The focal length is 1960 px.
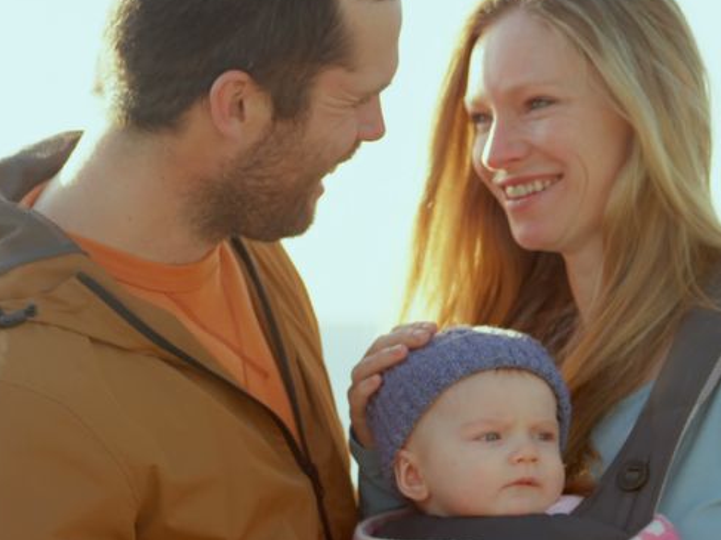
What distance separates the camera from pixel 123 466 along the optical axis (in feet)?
10.9

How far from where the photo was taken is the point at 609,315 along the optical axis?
13.2 feet

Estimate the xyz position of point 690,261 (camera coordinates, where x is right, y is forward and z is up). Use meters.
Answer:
(0.67, 4.03, 0.02)

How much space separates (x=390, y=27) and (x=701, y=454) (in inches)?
39.9

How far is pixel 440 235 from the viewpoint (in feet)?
15.3

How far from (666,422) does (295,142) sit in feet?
2.89

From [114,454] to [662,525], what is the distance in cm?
105

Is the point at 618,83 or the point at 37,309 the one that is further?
the point at 618,83

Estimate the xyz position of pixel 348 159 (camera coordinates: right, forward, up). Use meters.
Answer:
(-0.02, 3.91, 0.22)

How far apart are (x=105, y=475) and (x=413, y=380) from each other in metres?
0.76

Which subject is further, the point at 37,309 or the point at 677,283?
the point at 677,283

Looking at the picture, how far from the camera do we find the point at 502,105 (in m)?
4.23

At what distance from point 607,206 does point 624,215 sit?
40 mm

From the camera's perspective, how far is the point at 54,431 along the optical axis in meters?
3.25

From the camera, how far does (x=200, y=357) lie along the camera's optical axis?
3.53 meters

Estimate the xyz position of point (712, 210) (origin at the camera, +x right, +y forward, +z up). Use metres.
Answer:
(0.73, 4.14, 0.12)

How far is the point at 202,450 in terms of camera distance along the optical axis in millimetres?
3452

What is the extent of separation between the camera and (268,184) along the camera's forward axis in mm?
3766

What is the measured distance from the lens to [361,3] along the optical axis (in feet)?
12.3

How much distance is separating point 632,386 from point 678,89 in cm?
65
